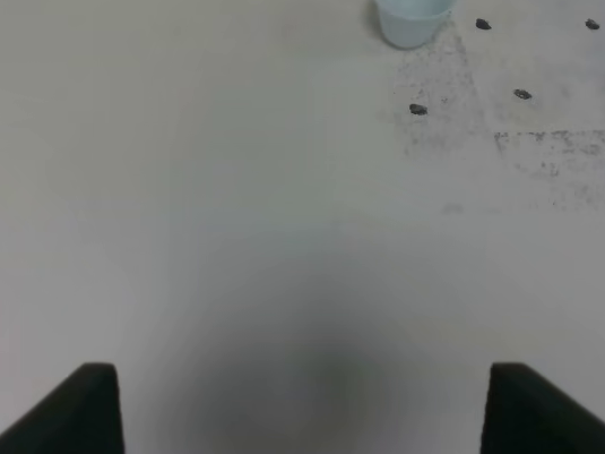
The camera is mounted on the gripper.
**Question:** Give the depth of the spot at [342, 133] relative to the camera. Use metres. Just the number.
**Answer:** 0.433

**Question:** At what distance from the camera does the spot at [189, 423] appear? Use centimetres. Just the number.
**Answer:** 32.8

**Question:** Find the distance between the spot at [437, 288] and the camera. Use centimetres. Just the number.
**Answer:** 37.5

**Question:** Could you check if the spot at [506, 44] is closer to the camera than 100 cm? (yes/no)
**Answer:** Yes.

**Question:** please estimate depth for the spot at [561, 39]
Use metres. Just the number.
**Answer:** 0.487

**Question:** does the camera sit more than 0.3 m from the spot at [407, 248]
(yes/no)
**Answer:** Yes.

